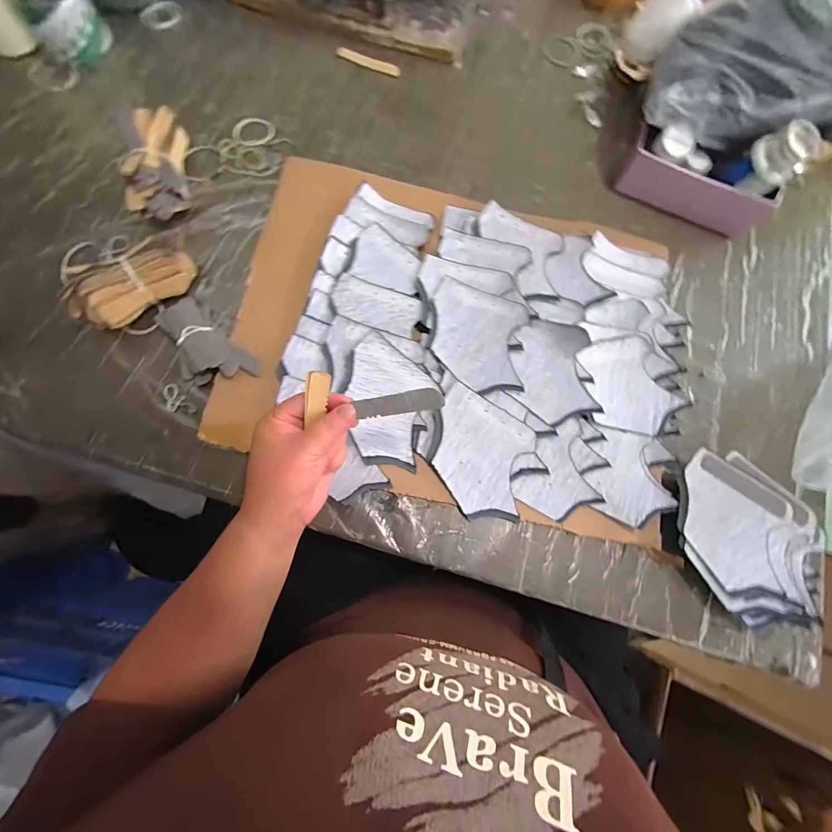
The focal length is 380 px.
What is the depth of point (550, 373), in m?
0.406
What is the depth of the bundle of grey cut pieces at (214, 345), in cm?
41.0
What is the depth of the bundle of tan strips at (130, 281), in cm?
40.1
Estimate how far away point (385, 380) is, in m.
0.400
